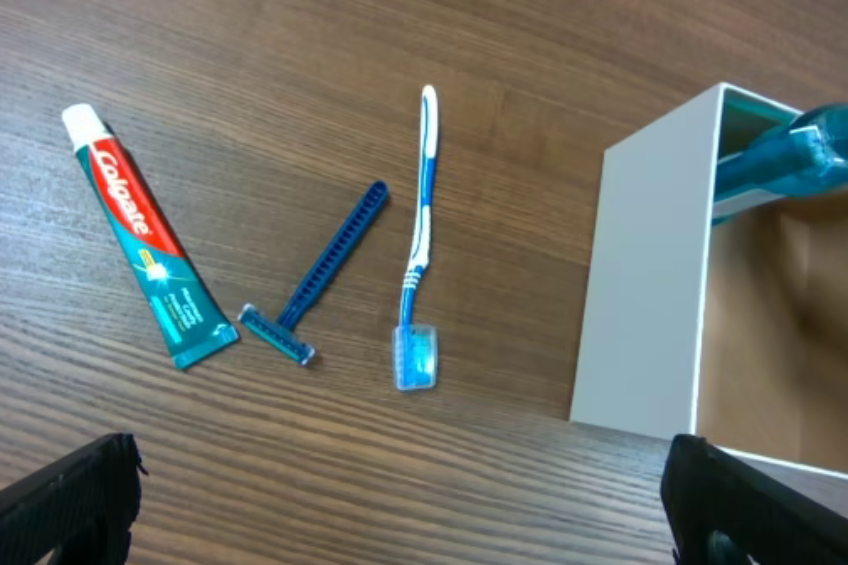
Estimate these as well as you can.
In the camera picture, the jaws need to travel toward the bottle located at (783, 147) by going up.
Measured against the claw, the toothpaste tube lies left.
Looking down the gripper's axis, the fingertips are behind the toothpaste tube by 18.6 centimeters.
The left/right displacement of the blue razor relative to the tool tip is 4.5 centimeters left.
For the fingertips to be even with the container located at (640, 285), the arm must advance 19.7 centimeters.
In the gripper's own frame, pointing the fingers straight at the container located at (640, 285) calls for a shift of 13.1 centimeters right and 6.9 centimeters down.
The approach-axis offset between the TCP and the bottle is 18.5 centimeters.
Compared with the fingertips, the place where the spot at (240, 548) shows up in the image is lower.
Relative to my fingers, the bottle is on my right.
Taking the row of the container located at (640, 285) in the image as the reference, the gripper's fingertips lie below it.
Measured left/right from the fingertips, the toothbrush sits 0.9 centimeters right.
